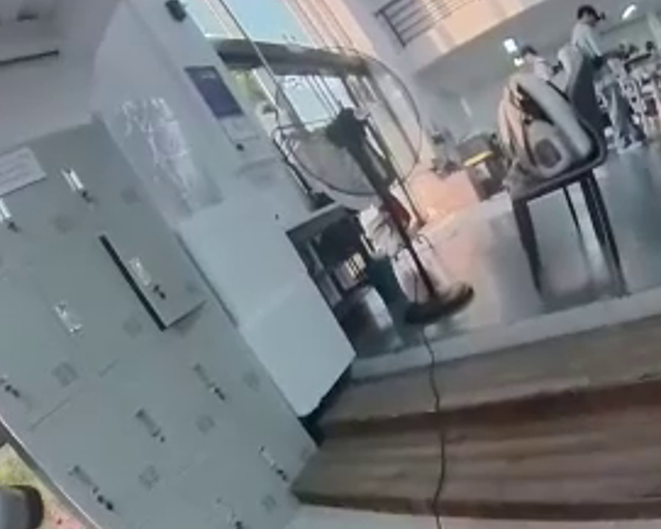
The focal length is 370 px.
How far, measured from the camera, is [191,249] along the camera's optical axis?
1508mm

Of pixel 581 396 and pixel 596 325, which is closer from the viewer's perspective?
pixel 581 396

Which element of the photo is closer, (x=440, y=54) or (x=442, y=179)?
(x=442, y=179)

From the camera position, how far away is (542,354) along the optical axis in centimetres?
121.1

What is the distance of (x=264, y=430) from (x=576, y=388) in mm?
1199

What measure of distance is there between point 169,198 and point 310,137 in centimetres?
168.0

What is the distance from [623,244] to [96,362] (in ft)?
7.163

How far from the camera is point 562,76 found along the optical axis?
127.7 centimetres

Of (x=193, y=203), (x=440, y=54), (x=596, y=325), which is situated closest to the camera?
(x=596, y=325)

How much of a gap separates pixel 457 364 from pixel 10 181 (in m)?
1.857

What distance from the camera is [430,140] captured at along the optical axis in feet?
17.876

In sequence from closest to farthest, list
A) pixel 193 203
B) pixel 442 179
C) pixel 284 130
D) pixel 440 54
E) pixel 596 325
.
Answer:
pixel 596 325 → pixel 193 203 → pixel 284 130 → pixel 442 179 → pixel 440 54

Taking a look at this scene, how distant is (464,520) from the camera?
903 mm

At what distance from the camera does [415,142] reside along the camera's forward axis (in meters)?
5.444

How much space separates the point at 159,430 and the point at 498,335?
1359 millimetres

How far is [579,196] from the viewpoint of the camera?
7.620 feet

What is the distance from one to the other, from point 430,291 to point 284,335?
0.863 metres

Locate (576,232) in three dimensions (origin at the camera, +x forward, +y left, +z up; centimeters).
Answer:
(185.8, -133.6, 23.9)

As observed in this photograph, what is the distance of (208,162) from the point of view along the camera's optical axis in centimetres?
235.1

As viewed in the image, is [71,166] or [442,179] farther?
[442,179]

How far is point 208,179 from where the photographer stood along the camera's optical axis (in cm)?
201.3

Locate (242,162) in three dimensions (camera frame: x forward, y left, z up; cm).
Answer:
(257.4, 59.2, 71.4)

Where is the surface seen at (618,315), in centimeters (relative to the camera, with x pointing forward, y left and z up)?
(111.9, -102.4, -12.2)
